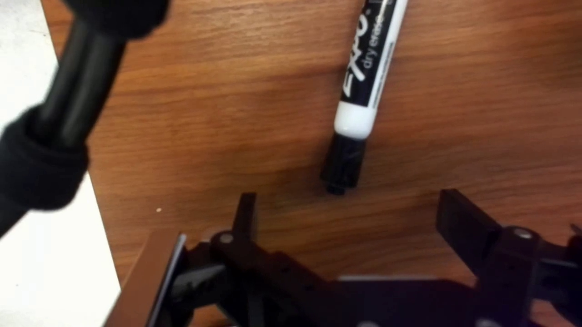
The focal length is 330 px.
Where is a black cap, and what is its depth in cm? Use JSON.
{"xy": [343, 164], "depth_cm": 15.3}
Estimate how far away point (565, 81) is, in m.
0.148
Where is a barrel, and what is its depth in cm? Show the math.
Position in the image: (374, 54)
Edges: (341, 89), (379, 99)
Size in the image = √((379 − 341)² + (99 − 89)²) = 39 px
Real size ≈ 1.7 cm
Distance = focal length × real size ÷ size in the image = 330 × 1.7 ÷ 39 = 14.4 cm
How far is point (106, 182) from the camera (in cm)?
17.6
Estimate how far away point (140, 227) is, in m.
0.181
